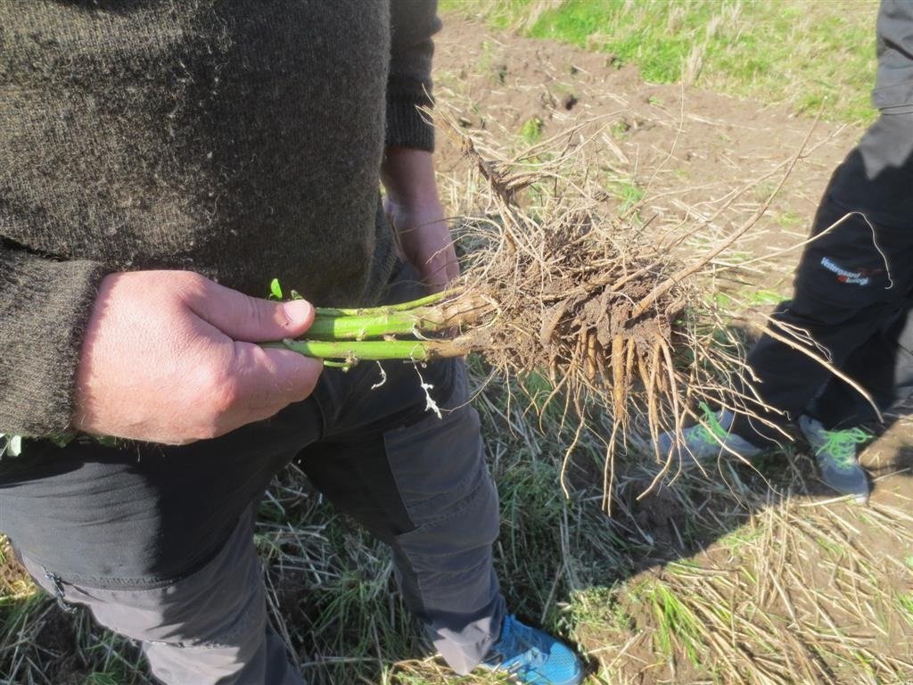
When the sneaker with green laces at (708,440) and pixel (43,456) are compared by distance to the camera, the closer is pixel (43,456).
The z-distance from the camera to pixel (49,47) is 26.8 inches.
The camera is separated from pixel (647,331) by 36.9 inches.
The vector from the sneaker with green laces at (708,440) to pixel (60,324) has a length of 51.4 inches.
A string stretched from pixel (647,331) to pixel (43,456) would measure 25.1 inches.
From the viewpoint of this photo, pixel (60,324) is 27.3 inches away.
